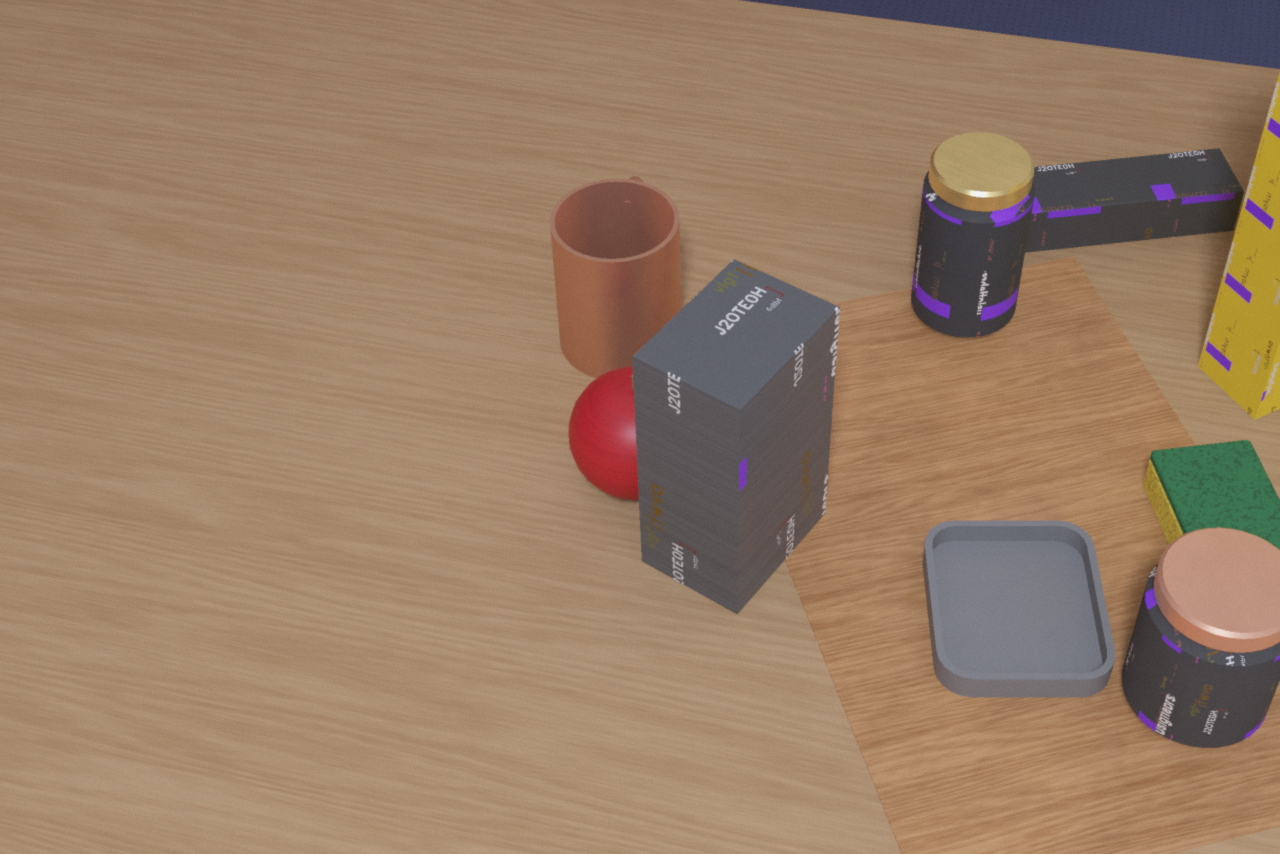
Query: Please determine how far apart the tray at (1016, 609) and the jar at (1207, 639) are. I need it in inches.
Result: 5.5
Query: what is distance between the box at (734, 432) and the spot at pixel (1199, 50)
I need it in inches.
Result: 78.2
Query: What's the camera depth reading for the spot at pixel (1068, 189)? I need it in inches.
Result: 46.7
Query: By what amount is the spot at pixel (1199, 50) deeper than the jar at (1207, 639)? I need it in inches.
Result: 69.4
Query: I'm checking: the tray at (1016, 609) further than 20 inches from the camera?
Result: Yes.
